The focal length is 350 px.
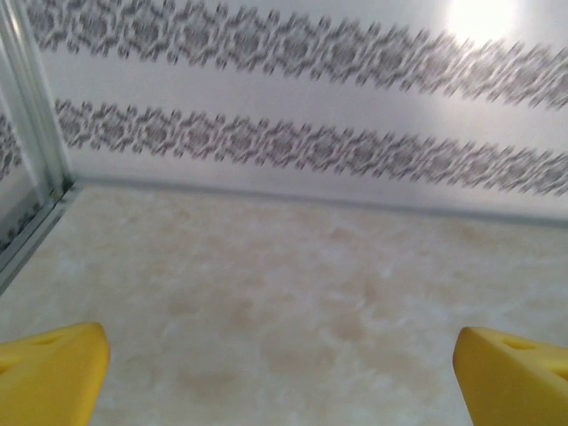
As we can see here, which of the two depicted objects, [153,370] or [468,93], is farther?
[468,93]

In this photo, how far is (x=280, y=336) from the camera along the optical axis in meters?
0.342

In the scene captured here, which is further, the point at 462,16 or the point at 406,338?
the point at 462,16

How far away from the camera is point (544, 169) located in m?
0.524

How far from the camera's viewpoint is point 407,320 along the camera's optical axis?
373mm

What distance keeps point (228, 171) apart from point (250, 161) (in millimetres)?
38

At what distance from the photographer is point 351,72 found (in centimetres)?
44.0

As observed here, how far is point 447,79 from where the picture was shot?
44.5 cm

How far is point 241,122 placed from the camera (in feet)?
1.580

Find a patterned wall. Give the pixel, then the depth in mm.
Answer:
(293, 143), 500 mm

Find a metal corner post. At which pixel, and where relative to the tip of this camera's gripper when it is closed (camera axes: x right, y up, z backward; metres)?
[35,116], offset (-0.319, 0.165, -0.360)

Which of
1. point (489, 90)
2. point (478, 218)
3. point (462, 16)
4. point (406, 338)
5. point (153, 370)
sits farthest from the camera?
point (478, 218)

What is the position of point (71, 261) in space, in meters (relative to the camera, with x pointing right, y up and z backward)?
(-0.231, -0.051, -0.387)

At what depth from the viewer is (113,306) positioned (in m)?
0.348

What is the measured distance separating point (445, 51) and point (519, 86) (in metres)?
0.117

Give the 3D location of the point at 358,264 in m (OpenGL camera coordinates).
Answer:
(0.100, -0.060, -0.431)

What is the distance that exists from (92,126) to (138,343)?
318 millimetres

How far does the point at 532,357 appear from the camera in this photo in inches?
2.87

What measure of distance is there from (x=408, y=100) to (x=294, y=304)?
12.06 inches
